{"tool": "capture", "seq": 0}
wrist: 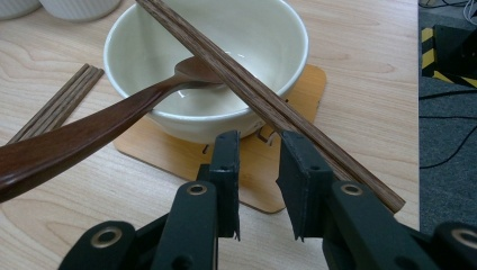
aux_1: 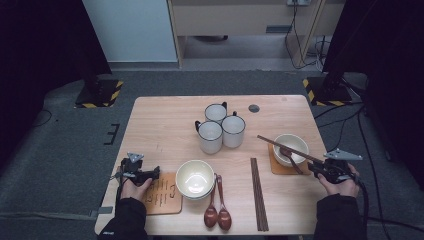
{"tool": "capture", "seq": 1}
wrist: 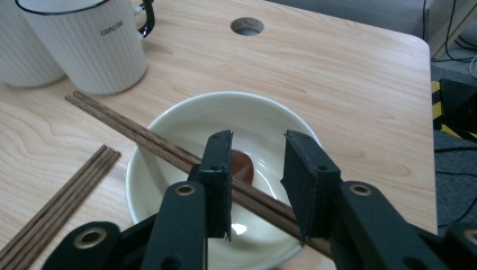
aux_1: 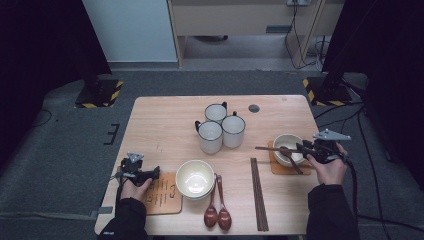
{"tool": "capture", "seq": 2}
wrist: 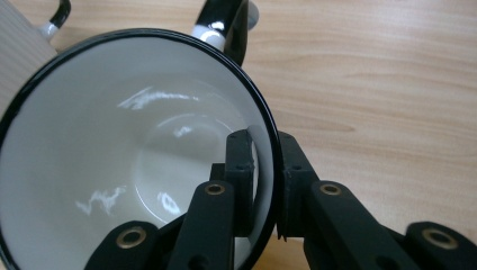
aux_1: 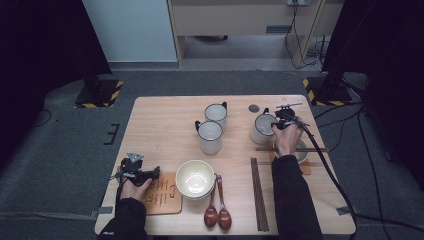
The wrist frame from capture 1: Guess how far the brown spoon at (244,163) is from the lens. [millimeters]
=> Approximately 200 mm.
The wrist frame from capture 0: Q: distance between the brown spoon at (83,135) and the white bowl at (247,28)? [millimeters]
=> Approximately 147 mm.
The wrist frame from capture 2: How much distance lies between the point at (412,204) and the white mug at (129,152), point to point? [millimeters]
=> Approximately 179 mm.
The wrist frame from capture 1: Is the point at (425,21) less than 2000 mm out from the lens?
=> Yes.
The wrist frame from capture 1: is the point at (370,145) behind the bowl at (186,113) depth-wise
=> Yes.
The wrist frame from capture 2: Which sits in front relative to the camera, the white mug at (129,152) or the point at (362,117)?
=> The white mug at (129,152).
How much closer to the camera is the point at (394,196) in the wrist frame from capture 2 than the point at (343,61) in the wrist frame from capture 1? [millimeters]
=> 153 mm.
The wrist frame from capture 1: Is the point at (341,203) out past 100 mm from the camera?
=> No.
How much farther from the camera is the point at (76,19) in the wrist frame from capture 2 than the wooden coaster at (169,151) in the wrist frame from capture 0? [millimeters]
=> 53 mm.
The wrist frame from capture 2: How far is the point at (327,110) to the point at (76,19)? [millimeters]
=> Approximately 249 mm.
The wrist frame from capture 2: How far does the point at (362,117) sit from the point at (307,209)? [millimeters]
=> Approximately 139 mm.
